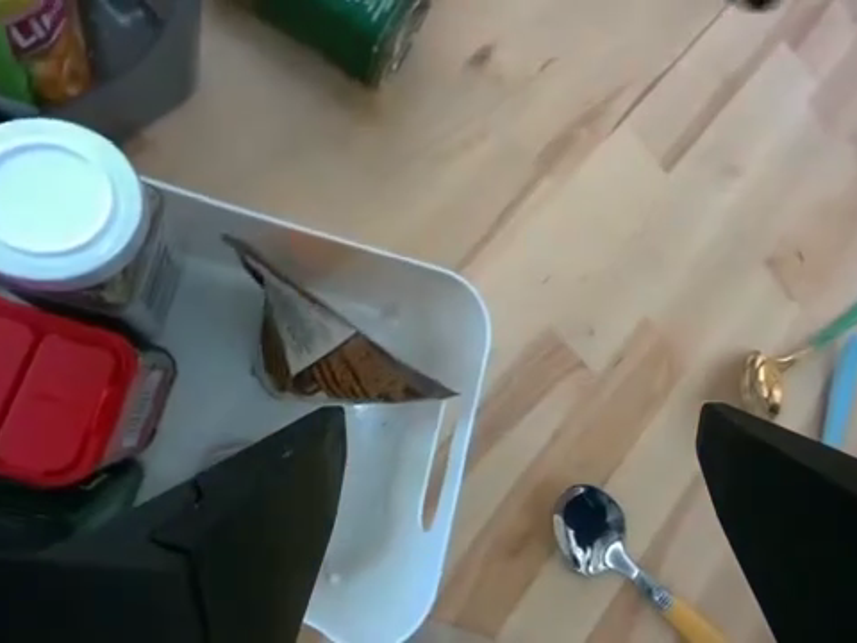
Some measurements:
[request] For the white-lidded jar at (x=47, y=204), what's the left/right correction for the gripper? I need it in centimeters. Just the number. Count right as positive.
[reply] -12.1
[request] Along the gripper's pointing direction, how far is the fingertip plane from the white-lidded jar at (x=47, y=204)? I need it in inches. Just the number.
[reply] 2.2
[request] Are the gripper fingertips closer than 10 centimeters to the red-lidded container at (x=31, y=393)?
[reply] no
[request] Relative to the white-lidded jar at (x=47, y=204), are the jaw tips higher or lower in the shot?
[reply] lower
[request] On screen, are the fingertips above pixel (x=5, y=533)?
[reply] yes
